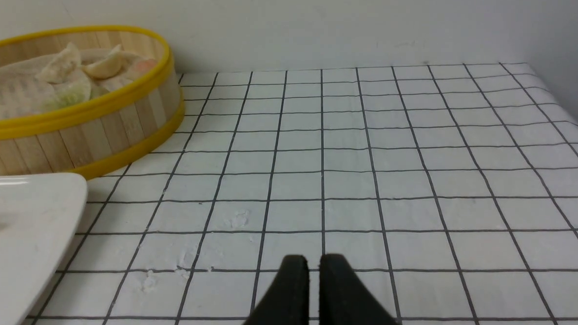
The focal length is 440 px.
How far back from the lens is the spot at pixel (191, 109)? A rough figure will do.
53 centimeters
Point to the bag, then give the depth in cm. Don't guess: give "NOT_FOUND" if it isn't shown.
NOT_FOUND
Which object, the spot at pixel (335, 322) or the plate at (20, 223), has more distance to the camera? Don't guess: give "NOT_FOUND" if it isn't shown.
the plate at (20, 223)
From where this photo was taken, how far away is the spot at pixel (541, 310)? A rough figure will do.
27 centimeters
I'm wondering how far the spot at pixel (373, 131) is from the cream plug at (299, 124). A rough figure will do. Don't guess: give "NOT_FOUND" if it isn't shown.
NOT_FOUND
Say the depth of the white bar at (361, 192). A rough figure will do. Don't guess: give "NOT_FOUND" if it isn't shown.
NOT_FOUND
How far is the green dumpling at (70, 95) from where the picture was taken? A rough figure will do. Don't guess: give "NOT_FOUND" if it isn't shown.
47 centimeters
